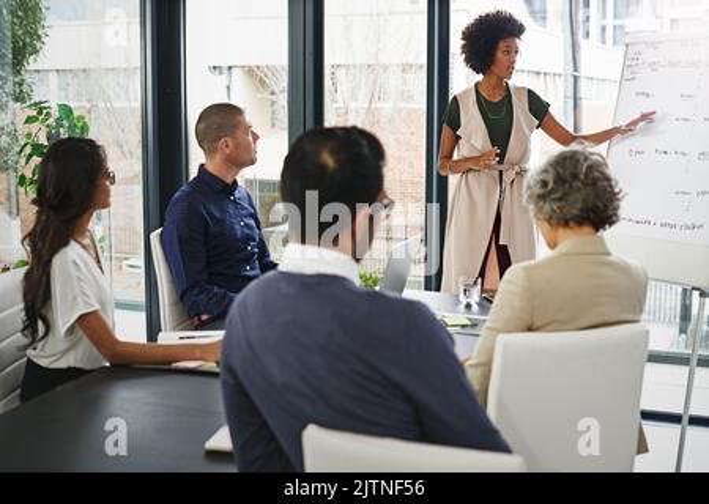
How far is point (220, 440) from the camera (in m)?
1.67
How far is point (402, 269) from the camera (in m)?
2.84
